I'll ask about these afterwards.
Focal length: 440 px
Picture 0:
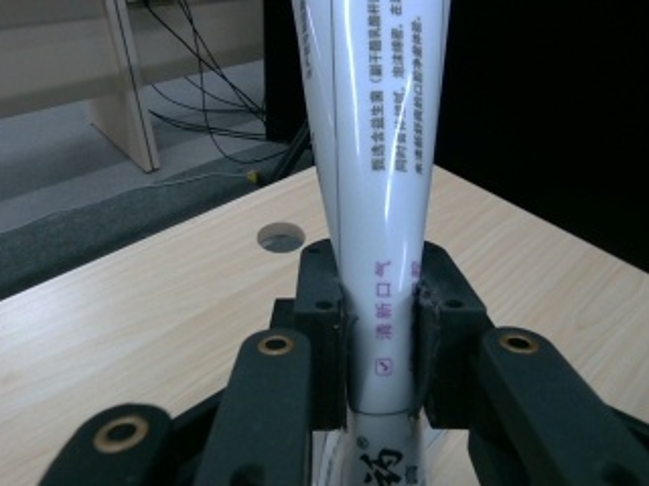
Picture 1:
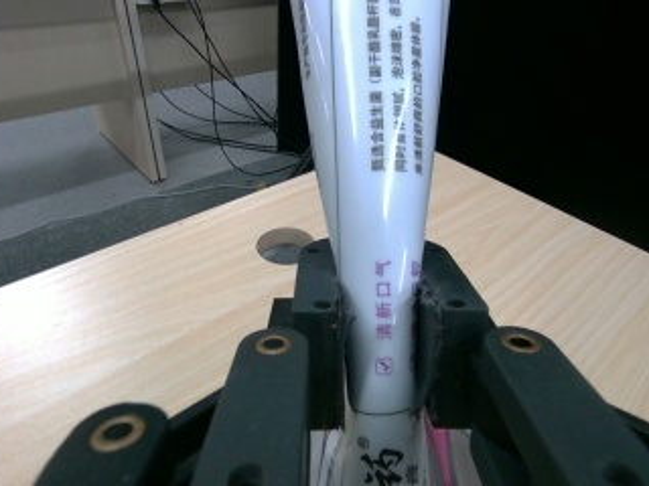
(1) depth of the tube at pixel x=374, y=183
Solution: Depth: 8.3 cm.
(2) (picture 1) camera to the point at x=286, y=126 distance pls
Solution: 177.0 cm, roughly.
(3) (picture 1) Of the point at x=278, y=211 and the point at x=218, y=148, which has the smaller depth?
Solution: Looks like the point at x=278, y=211.
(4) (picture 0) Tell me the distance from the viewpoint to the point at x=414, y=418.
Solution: Looks like 8.9 cm.
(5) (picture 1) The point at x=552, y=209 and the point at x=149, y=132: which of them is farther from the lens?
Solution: the point at x=149, y=132
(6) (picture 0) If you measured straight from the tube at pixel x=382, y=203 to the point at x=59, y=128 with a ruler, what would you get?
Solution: 233.4 cm
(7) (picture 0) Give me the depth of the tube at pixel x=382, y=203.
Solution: 8.4 cm, roughly.
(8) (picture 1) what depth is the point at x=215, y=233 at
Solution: The depth is 38.1 cm.
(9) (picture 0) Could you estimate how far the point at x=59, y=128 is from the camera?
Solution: Looks like 201.2 cm.
